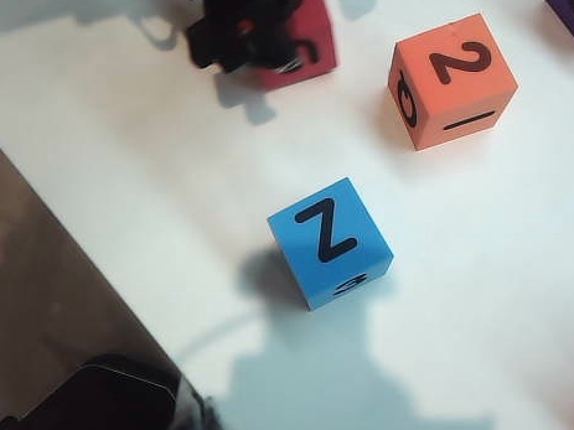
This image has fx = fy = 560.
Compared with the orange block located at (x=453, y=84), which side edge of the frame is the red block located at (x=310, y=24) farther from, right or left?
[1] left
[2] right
[2]
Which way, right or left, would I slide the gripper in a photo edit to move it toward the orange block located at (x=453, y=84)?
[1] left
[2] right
[2]
